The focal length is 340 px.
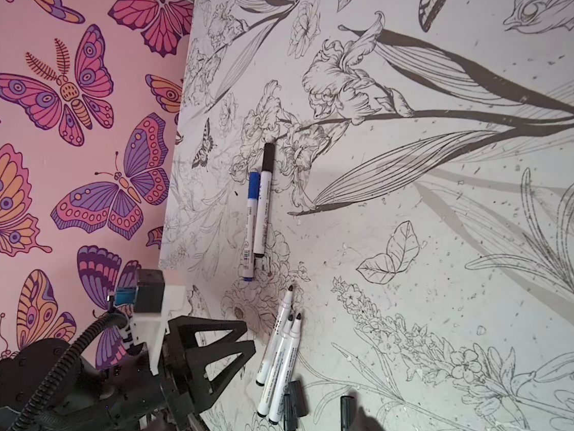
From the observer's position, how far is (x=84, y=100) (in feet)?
2.157

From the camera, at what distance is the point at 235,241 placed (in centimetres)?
50.1

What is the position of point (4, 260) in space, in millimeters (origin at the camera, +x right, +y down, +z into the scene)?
(-536, 80, 604)

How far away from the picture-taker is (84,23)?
2.109 ft

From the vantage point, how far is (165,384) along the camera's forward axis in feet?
0.988

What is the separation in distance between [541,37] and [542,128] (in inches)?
2.24

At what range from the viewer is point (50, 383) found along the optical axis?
23.6 centimetres

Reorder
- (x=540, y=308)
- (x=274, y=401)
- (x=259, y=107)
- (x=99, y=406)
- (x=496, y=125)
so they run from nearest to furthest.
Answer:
(x=540, y=308) < (x=496, y=125) < (x=99, y=406) < (x=274, y=401) < (x=259, y=107)

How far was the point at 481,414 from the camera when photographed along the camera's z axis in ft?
0.794

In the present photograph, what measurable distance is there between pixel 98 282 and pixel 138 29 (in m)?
0.500

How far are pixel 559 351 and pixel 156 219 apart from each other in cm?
73.5

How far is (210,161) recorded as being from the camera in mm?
580

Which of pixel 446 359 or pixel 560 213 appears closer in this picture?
pixel 560 213

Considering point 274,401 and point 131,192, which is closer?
point 274,401

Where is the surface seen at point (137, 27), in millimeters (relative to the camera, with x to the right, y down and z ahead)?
(-305, -352, 701)

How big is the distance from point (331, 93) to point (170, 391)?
32.6 cm

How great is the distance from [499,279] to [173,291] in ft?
0.836

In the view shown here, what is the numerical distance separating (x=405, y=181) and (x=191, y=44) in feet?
1.814

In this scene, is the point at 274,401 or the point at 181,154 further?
the point at 181,154

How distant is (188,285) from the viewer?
0.603 metres

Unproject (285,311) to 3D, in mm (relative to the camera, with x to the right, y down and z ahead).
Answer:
(-4, 102, 386)

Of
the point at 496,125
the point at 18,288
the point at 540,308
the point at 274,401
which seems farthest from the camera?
the point at 18,288

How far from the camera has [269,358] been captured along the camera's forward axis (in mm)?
393
